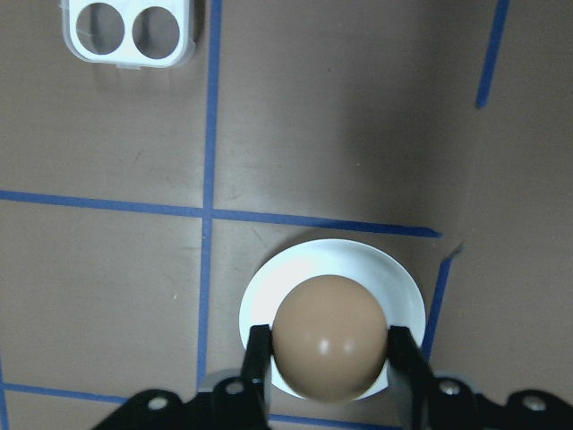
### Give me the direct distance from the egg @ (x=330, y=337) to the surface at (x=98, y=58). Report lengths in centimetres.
31.3

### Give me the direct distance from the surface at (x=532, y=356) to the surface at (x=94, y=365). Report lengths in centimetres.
47.0

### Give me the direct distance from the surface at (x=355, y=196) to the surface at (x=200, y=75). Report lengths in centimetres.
17.9

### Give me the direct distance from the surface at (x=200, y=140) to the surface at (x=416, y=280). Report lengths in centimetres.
25.0

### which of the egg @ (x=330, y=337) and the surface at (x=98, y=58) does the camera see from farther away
surface at (x=98, y=58)

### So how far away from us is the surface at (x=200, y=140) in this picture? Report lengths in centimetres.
38.5

